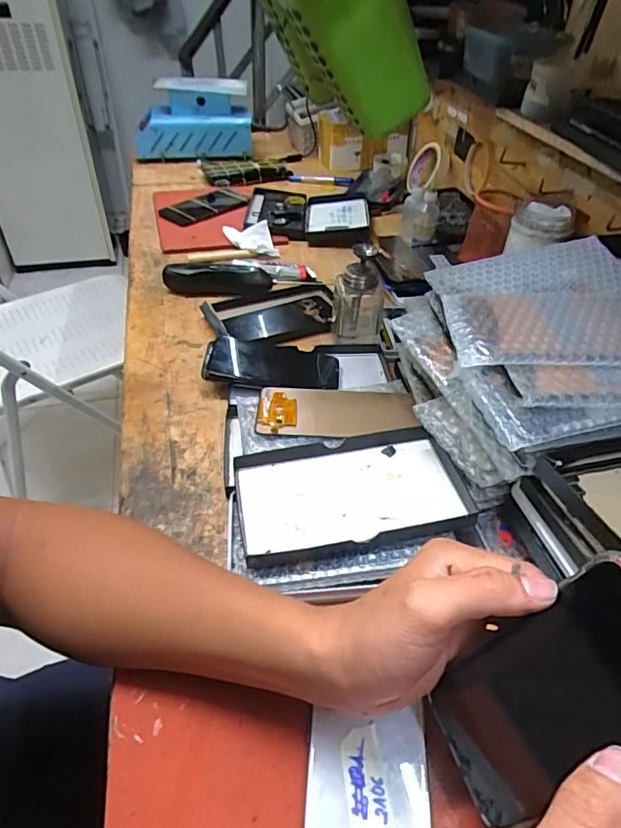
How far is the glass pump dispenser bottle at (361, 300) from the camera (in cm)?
59.5
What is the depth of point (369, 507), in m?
0.41
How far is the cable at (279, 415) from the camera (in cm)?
50.0
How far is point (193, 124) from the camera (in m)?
0.98
